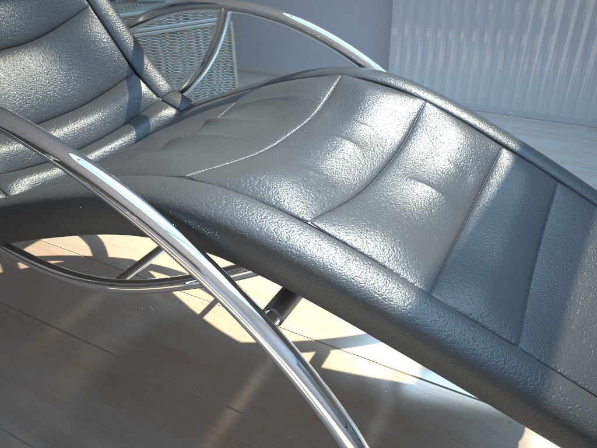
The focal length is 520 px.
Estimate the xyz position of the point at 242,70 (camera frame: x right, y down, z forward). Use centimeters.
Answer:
(-34, -93, 314)

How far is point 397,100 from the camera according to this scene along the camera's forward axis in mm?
1060

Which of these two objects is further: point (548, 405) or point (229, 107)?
point (229, 107)

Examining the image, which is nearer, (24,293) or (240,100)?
(240,100)

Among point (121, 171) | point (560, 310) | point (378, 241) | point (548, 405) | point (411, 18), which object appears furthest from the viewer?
point (411, 18)

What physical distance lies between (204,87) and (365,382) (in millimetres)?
1719

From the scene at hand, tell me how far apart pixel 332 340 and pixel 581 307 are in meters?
0.58

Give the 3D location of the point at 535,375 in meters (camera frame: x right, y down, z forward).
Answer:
(0.28, 0.18, 0.62)

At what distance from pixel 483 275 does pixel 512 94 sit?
189 centimetres

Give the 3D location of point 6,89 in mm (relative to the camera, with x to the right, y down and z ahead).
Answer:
(-670, -308, 1184)

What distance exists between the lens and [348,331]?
124 centimetres

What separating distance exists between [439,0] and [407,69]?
34 centimetres

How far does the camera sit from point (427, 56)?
2451 millimetres

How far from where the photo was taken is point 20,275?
1465 mm

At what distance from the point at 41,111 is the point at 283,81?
58 centimetres

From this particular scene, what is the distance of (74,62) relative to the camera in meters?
1.33

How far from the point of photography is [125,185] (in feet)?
2.18

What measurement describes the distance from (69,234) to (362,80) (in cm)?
67

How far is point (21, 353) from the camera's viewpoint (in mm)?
1208

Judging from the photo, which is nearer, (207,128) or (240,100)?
(207,128)

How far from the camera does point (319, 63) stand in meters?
2.88

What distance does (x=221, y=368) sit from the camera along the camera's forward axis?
1153 millimetres

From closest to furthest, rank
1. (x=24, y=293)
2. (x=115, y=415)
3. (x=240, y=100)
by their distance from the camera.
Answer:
(x=115, y=415), (x=240, y=100), (x=24, y=293)
